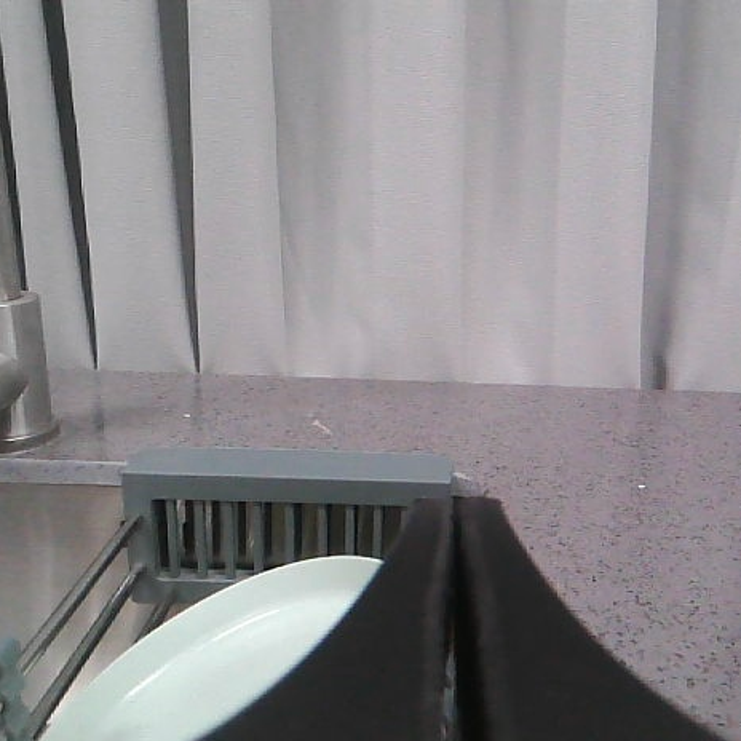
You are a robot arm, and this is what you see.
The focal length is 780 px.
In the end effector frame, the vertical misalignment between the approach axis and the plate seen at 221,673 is 20.3 centimeters down.
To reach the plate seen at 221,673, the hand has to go left.
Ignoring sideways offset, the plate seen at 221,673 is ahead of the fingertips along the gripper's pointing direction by 19.3 centimeters.
